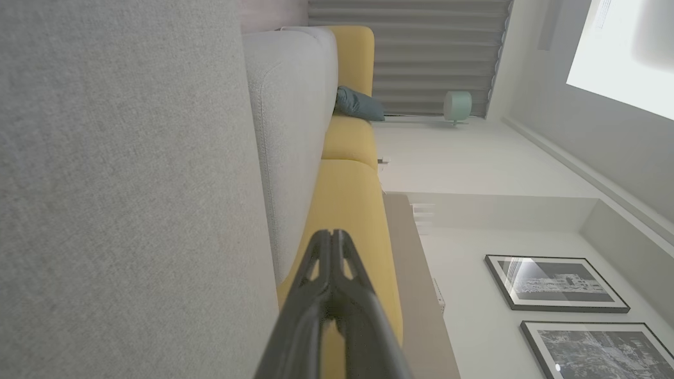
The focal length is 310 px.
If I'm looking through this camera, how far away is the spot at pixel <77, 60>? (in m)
0.14 metres
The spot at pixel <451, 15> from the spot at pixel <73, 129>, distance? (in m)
3.87 metres
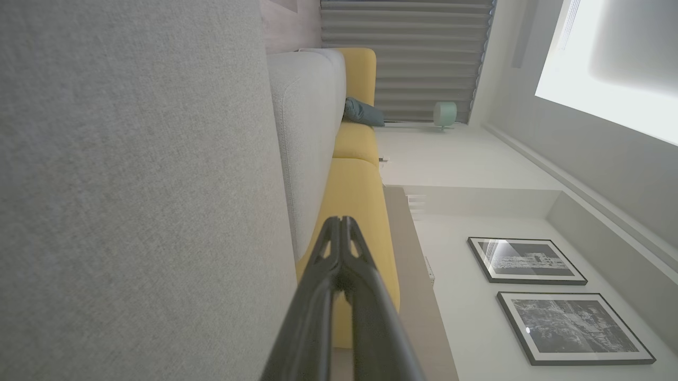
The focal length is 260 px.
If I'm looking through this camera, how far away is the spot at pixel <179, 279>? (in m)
0.18 metres
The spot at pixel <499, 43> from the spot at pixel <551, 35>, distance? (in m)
0.72 metres
